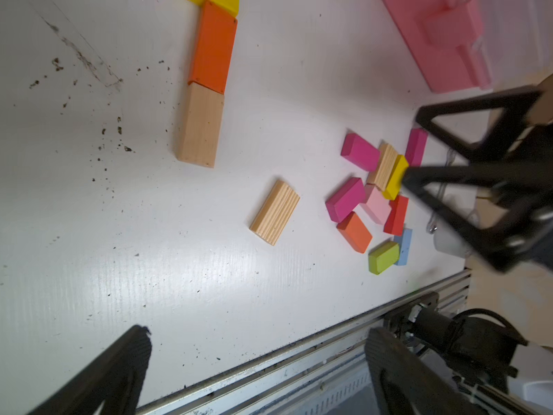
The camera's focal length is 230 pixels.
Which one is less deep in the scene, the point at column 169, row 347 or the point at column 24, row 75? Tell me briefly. The point at column 24, row 75 is the nearer one.
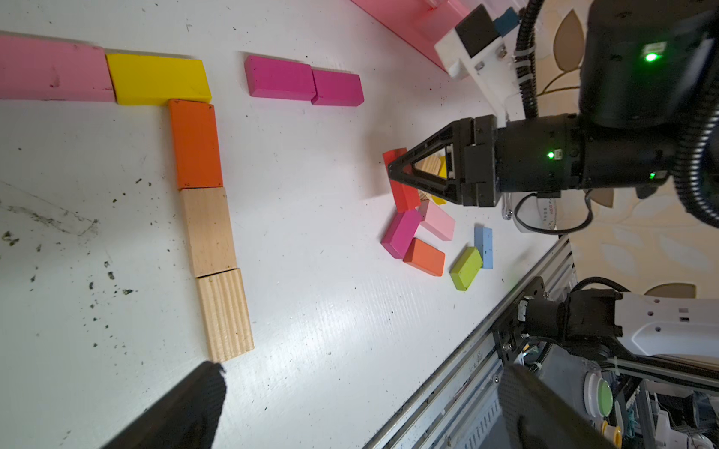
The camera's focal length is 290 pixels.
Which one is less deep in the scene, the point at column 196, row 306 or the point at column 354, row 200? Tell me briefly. The point at column 196, row 306 is the nearer one.
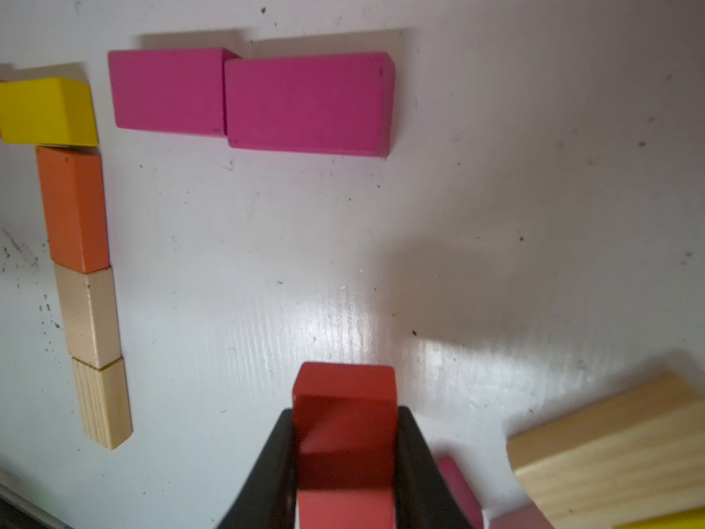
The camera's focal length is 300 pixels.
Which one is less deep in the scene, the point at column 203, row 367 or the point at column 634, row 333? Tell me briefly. The point at column 634, row 333 is the nearer one.
